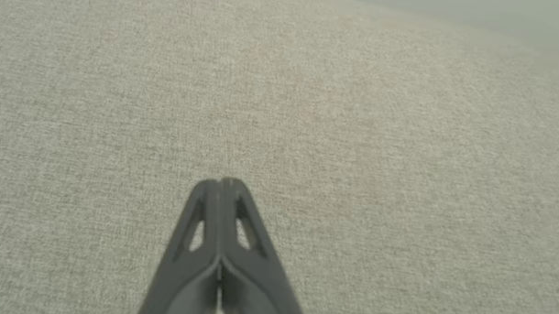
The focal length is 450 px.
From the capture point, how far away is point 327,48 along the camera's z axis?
330 mm

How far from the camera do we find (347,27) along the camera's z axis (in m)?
0.37

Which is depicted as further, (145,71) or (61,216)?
(145,71)

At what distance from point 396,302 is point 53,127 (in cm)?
16.8

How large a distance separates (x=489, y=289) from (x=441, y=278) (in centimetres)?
2.2

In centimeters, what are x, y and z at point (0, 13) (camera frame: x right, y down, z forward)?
(-17.1, -9.0, 25.6)

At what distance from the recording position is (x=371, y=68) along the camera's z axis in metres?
0.32

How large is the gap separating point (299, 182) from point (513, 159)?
5.54 inches

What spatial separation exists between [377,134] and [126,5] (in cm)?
19.0

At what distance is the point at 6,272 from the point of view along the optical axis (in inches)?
5.76

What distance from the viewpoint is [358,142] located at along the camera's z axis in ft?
0.83

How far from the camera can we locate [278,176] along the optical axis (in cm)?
21.7

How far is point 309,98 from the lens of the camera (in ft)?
0.90

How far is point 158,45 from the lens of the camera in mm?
274

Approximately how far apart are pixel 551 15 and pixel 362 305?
832 mm

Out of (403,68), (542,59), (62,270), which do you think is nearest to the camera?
(62,270)

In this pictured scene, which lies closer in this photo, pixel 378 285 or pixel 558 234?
pixel 378 285

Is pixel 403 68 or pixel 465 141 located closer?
pixel 465 141

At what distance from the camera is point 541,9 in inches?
32.37

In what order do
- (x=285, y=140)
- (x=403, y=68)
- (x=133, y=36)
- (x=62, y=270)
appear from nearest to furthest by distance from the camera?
(x=62, y=270)
(x=285, y=140)
(x=133, y=36)
(x=403, y=68)

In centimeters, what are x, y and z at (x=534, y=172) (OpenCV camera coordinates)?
(14.4, 0.9, 27.8)

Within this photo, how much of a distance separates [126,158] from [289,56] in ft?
0.49

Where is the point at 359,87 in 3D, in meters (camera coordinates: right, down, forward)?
(0.050, -0.044, 0.299)
